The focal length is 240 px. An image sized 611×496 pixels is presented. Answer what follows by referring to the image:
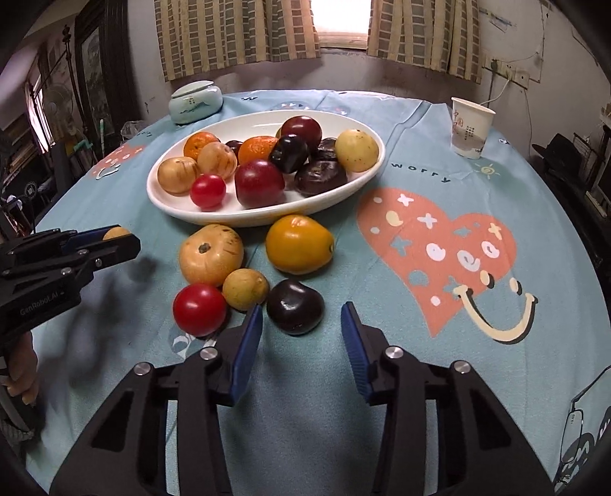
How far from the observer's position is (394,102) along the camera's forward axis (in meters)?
0.42

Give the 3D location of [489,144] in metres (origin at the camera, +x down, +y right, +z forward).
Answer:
(-0.187, 0.335, 0.290)

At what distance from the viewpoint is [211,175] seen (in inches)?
7.24

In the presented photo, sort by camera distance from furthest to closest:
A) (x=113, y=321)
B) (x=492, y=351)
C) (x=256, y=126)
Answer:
(x=256, y=126) > (x=113, y=321) > (x=492, y=351)

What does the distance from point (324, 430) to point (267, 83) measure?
1235 mm

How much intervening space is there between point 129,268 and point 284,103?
44.3cm

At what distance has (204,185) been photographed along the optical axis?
0.18 m

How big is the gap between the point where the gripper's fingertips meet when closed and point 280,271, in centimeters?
3.8

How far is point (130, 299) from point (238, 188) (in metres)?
0.12

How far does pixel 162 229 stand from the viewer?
194 mm

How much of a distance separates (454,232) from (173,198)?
10.37 inches

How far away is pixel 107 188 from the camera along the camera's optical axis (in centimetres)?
27.1

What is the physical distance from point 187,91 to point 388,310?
562mm

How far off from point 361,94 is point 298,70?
60.9 centimetres

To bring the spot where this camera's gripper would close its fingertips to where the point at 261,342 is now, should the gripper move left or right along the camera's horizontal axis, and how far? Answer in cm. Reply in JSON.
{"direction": "left", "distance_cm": 2.4}

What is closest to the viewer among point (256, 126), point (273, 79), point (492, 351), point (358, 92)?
point (492, 351)

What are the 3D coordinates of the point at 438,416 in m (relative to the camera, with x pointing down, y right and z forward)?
(0.059, 0.048, 0.057)

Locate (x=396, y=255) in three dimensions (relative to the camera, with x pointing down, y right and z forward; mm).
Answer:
(4, 68, 161)

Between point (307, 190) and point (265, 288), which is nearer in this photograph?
point (265, 288)

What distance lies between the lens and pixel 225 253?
138 millimetres

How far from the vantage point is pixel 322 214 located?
194 mm

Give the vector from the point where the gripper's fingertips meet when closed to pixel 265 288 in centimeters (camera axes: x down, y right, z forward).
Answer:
(-1.3, -2.3, 0.7)

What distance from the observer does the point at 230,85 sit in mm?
957

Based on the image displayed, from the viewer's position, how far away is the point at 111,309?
0.451ft

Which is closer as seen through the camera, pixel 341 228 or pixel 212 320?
pixel 212 320

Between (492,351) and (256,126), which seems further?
(256,126)

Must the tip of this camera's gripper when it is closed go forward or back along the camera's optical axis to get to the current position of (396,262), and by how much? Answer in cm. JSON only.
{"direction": "forward", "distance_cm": 2.7}
